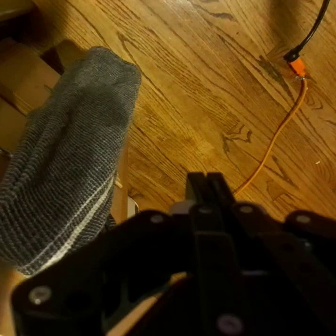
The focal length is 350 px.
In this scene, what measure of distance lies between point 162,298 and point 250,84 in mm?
1022

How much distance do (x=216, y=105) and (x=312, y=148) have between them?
36.4cm

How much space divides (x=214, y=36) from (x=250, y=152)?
1.283 feet

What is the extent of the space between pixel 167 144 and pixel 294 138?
1.340 ft

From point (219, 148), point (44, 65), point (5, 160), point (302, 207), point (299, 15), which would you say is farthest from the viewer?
point (302, 207)

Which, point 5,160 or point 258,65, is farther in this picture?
point 258,65

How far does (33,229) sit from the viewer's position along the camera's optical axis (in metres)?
0.234

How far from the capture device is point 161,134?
108.4 centimetres

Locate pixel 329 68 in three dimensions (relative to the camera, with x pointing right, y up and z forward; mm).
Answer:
(468, 291, 1043)

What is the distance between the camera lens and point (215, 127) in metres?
1.092

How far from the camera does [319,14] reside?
0.963 meters

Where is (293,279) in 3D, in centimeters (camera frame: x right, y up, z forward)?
(3.1, -2.8, 8.7)

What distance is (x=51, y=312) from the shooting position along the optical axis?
0.079 meters

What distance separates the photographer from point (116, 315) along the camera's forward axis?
0.333 feet

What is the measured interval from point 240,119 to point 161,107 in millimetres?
250

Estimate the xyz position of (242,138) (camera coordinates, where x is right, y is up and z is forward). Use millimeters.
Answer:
(238, 94, 1120)

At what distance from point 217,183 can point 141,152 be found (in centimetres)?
95.5

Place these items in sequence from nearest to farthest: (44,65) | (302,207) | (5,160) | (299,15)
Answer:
(5,160), (44,65), (299,15), (302,207)

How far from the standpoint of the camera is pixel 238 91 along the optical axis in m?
1.047

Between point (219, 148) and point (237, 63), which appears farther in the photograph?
point (219, 148)

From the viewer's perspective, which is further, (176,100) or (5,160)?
(176,100)

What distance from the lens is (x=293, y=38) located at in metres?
0.991

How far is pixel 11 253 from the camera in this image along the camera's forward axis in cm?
22.6
